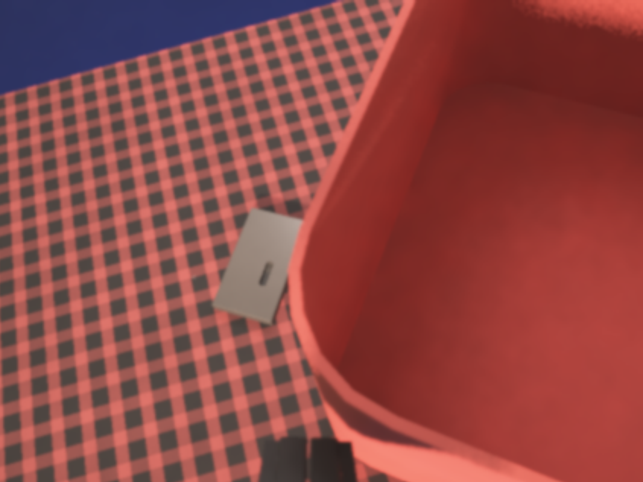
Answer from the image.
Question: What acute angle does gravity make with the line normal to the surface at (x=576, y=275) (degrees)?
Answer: 0°.

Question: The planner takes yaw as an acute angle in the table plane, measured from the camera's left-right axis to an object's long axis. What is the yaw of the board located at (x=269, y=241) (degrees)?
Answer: 73°.

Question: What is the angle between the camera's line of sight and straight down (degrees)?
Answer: 27°.

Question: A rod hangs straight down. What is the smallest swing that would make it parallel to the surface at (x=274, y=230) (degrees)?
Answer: 90°.

